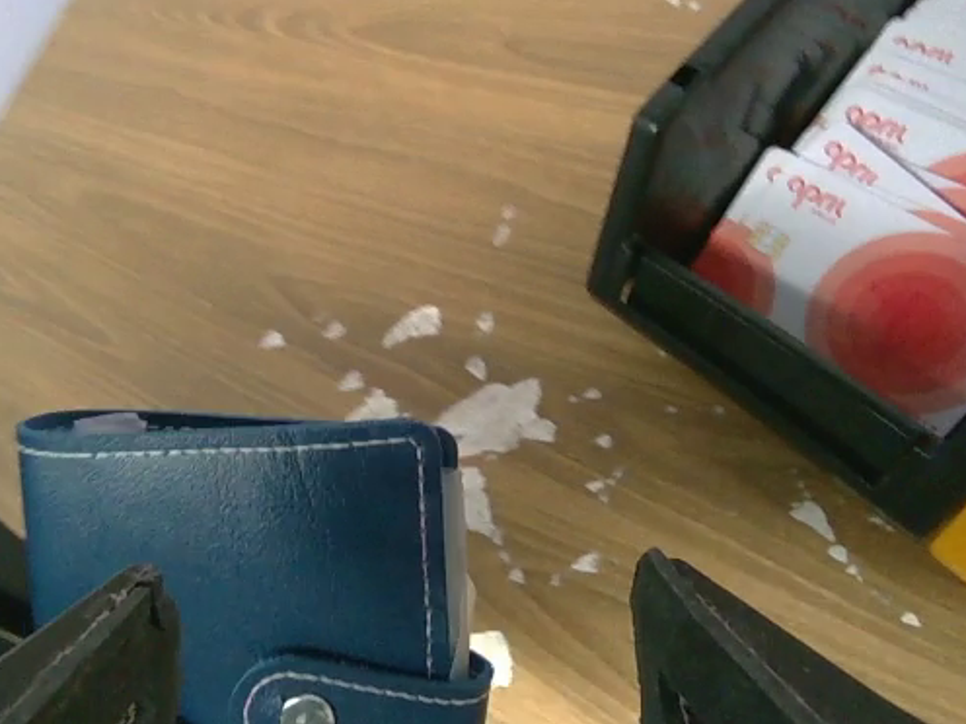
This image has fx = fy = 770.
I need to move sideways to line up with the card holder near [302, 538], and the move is 17 mm left.
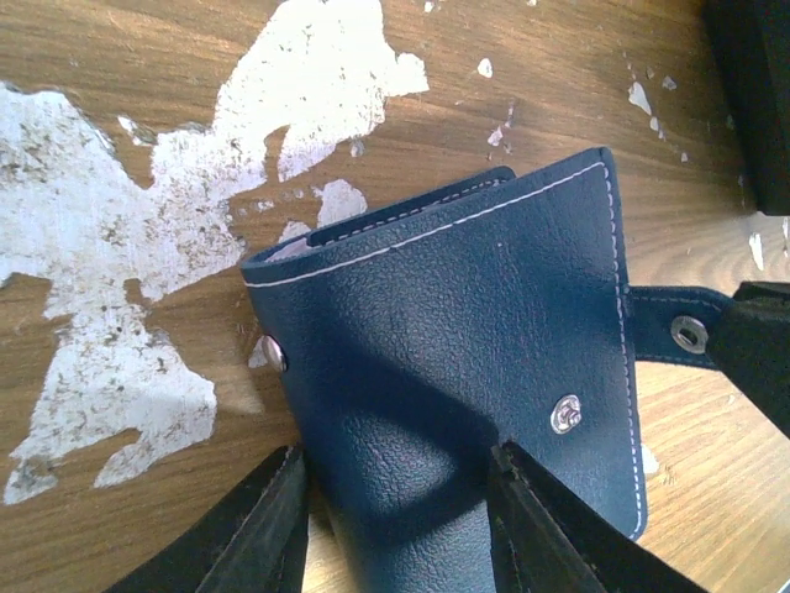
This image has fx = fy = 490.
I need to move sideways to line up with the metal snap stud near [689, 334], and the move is 65 mm right.
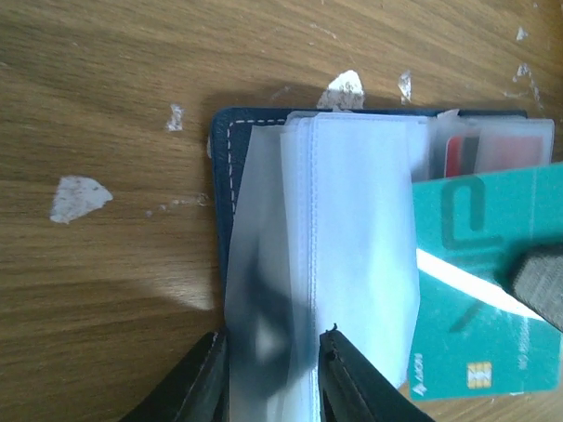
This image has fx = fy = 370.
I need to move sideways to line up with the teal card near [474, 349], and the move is 71 mm right.
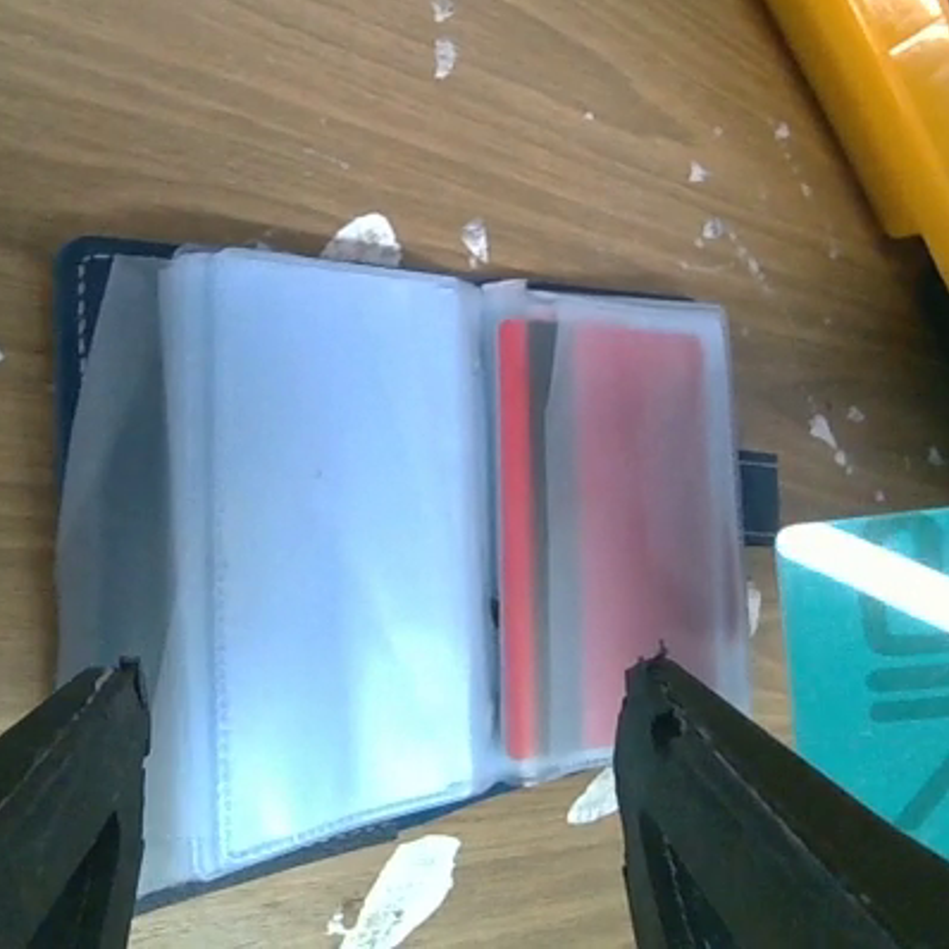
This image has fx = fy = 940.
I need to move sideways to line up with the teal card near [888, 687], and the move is 86 mm right.
